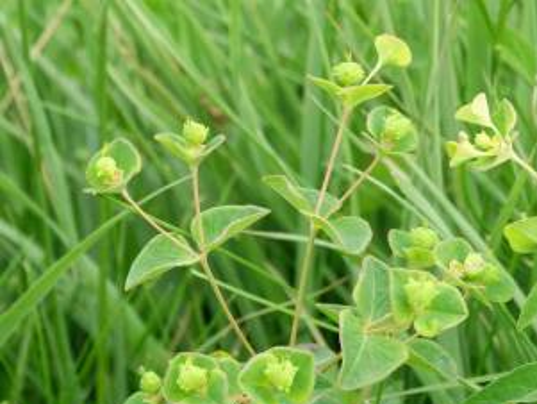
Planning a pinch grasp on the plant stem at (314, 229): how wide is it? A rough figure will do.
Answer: 2 mm
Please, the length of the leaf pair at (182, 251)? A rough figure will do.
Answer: around 43 mm
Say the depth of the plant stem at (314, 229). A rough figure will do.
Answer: Its depth is about 670 mm.
